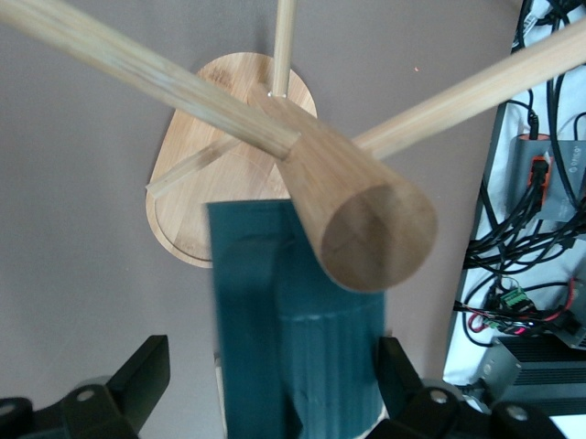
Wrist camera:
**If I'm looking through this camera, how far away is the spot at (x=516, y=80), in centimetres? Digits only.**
8.4

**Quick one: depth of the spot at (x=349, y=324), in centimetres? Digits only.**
12.8

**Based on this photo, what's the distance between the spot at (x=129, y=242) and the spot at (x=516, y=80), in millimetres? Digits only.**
363

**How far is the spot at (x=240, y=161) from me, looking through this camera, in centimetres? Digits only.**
33.8

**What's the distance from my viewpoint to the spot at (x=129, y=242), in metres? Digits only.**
0.365

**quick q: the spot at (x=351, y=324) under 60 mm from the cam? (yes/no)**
No

